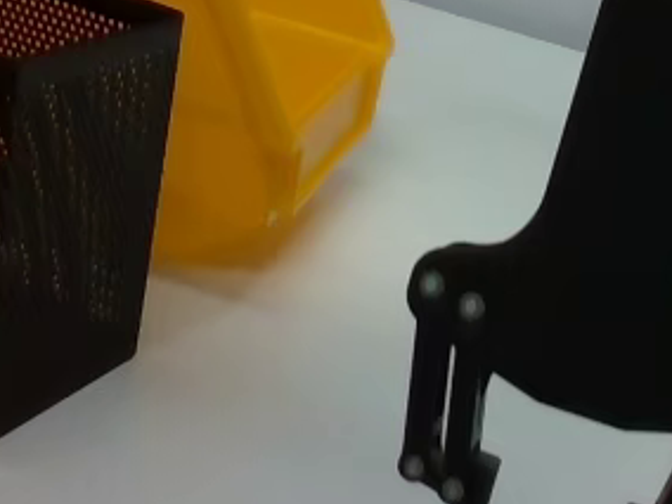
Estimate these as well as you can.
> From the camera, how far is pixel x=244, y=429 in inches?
16.7
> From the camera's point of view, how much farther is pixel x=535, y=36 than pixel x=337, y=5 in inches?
13.1
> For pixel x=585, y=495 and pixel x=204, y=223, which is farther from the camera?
pixel x=204, y=223
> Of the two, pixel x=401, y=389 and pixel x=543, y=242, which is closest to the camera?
pixel x=543, y=242
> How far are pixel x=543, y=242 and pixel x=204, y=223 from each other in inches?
9.5
